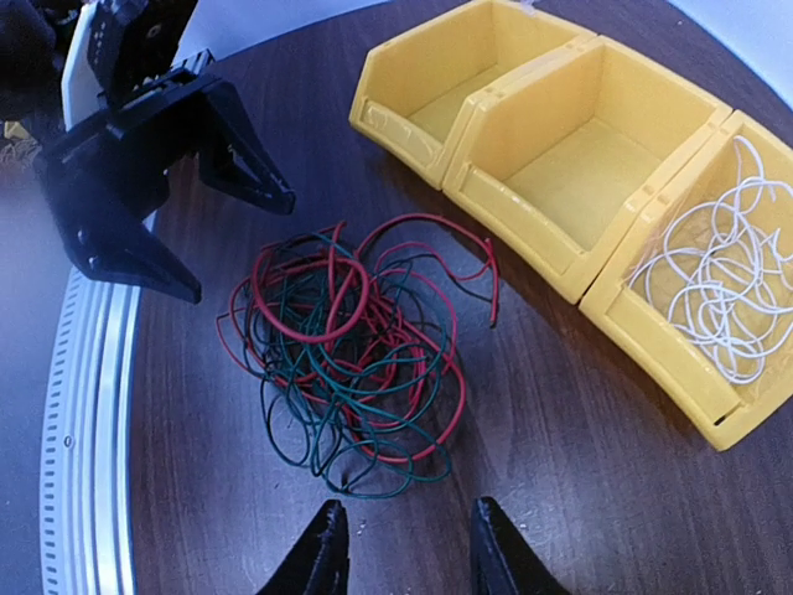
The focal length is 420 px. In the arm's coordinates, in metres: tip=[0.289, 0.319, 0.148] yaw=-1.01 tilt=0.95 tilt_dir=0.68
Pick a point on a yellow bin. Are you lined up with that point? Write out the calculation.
Yellow bin: at (571, 148)
Where the gripper would land if it went straight down: (452, 517)
Offset right in the picture ~ 0.118 m
Offset up in the picture ~ 0.257 m
Picture right, in the arm's axes = (cos(yaw), sin(yaw)) = (cos(-1.01), sin(-1.01)) = (0.532, -0.847)
Picture up, in the arm's axes = (-sin(yaw), cos(yaw)) = (0.847, 0.532)
Move = offset right * picture right + offset up * picture up = 0.118 * (0.532, -0.847) + 0.257 * (0.847, 0.532) = (0.280, 0.037) m
Goal = tip + move = (0.289, 0.319) + (0.280, 0.037) = (0.569, 0.356) m
Distance to move = sqrt(0.280**2 + 0.037**2) = 0.282 m
Lined up (within 0.02 m)? 0.282 >= 0.02, so no
